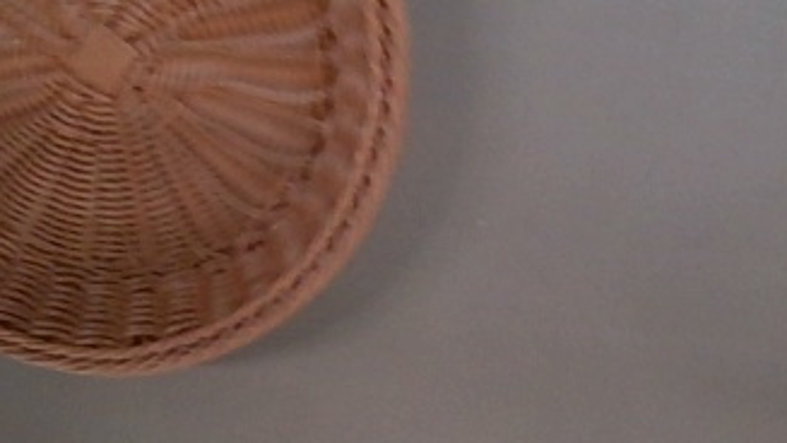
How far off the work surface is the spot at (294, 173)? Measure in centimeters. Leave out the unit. 1.7
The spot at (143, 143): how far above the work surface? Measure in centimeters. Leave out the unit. 1.7
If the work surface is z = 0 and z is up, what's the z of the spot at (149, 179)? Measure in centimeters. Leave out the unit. 1.5
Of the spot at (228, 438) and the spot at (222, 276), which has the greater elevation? spot at (222, 276)
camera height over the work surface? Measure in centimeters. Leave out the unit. 46.3
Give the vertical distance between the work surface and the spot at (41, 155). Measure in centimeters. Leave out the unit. 1.6
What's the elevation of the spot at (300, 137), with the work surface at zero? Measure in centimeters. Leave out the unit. 1.5
